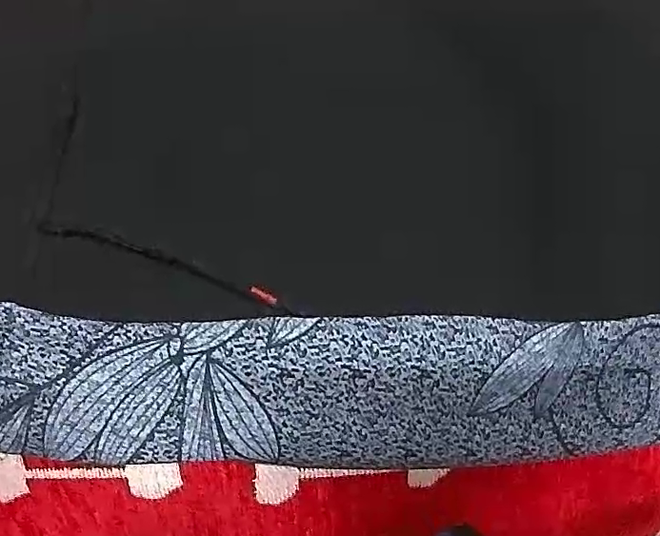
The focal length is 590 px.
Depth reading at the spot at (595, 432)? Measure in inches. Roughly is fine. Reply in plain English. The distance between the lens and the spot at (595, 432) is 7 inches.
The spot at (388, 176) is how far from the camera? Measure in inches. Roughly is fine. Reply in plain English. In this image, the depth of the spot at (388, 176) is roughly 6 inches.
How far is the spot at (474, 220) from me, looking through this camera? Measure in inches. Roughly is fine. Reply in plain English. The distance between the camera and the spot at (474, 220) comes out to 6 inches.
